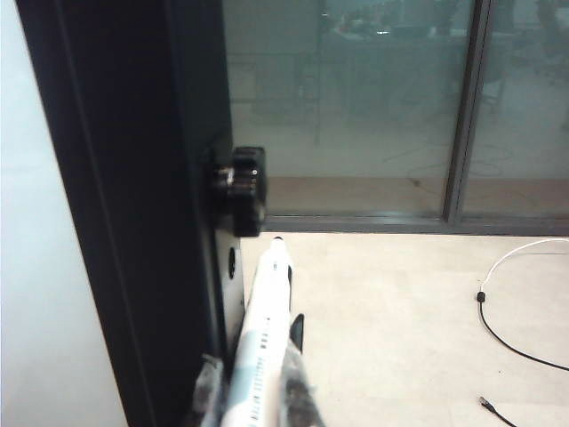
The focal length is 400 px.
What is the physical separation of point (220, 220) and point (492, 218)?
79.83 inches

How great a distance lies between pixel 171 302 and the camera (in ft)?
0.31

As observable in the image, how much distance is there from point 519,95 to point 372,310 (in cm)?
104.5

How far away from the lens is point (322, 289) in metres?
1.53

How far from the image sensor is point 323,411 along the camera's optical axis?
105.9 cm

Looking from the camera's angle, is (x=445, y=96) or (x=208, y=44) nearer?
(x=208, y=44)

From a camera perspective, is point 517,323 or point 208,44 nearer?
point 208,44

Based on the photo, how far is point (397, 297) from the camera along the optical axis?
149.5 centimetres

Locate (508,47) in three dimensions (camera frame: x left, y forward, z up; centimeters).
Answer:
(-83.3, 154.7, 62.7)

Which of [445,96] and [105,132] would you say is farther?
[445,96]

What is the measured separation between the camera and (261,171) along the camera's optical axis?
0.316 ft

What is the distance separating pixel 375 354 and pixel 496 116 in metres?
1.10

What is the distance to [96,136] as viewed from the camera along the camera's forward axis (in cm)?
7.7

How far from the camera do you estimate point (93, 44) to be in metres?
0.07

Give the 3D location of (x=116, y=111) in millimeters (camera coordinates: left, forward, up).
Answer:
(32, 75, 18)

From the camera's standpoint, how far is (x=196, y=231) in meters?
0.09

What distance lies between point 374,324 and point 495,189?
0.92 metres

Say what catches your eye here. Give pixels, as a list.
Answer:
- thin black-and-white cable [481, 298]
